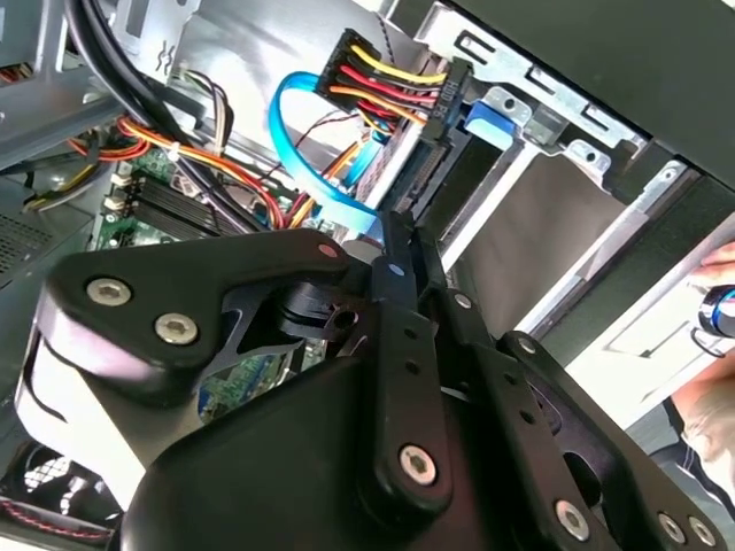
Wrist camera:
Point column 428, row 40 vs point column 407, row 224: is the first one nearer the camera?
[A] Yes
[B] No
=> A
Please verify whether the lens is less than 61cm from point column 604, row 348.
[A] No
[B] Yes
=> B
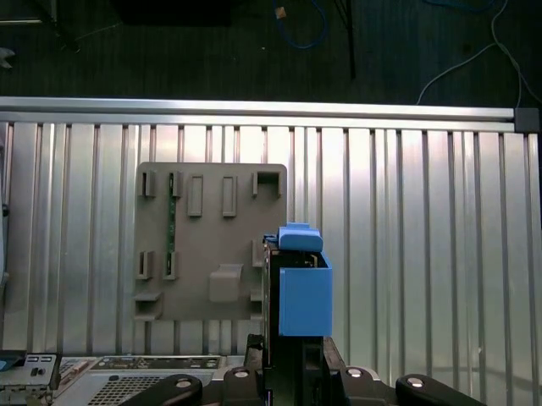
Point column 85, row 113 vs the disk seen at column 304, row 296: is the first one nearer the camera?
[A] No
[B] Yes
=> A
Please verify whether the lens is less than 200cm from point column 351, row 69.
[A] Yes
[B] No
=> A
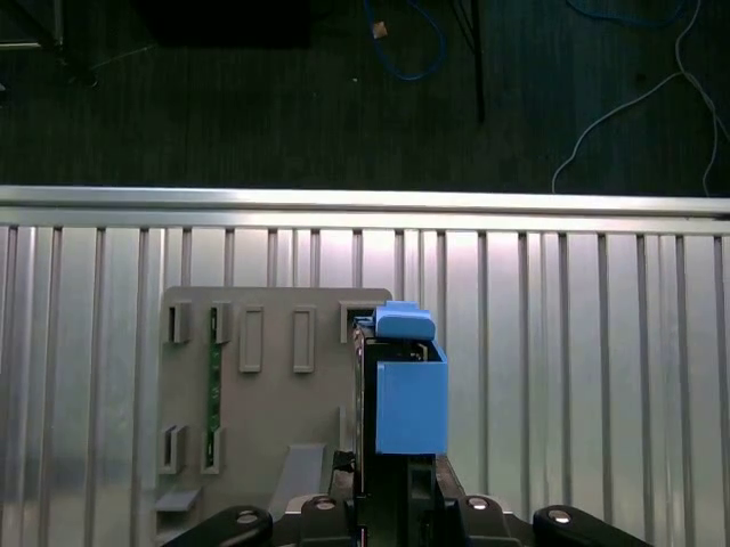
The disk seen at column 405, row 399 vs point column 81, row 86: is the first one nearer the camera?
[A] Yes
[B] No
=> A
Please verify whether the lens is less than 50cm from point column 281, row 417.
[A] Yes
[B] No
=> A
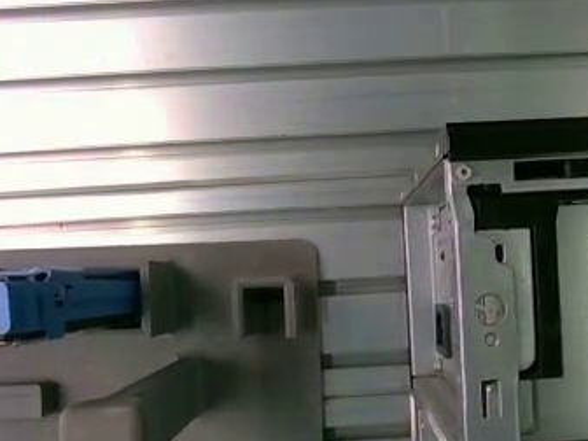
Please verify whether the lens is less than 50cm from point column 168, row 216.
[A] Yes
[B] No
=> A
